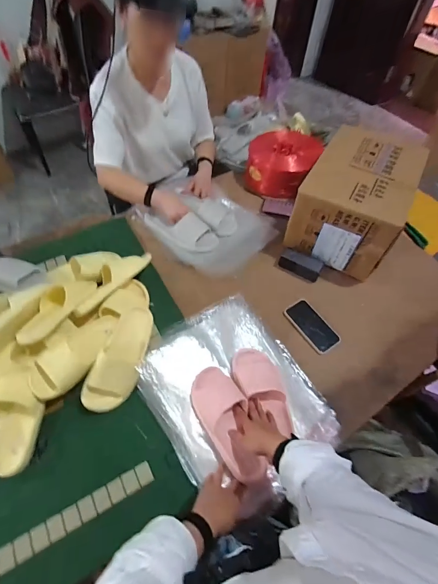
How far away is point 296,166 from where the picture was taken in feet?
3.601

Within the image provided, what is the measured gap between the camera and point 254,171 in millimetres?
1075

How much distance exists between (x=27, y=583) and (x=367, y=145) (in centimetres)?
126.6

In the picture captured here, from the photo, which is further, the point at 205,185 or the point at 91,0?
the point at 91,0

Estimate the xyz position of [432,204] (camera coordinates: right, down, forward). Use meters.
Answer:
(0.769, -0.316, 1.112)

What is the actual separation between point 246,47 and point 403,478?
7.649 feet

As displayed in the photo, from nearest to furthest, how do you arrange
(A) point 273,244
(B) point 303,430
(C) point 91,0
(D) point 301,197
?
(B) point 303,430
(D) point 301,197
(A) point 273,244
(C) point 91,0

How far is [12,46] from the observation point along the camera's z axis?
167.8 centimetres

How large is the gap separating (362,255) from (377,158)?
28.1cm

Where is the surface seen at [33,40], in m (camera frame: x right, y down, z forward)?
(-1.016, -1.374, 1.685)

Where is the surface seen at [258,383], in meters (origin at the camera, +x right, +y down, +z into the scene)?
(0.091, 0.214, 0.721)

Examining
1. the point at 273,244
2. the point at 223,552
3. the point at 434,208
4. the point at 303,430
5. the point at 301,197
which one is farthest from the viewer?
the point at 434,208

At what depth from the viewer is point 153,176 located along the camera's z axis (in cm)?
112.0

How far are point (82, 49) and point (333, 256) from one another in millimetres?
1771

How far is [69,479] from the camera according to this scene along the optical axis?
0.629 meters

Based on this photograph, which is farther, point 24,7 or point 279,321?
point 24,7

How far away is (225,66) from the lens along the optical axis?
201.4 cm

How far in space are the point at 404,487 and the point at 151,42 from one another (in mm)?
1215

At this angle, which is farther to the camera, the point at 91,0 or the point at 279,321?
the point at 91,0

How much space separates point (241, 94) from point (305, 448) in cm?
231.5

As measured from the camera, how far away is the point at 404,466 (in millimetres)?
648

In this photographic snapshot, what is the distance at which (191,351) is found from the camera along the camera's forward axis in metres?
0.761

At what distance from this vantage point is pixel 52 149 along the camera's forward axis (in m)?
1.944
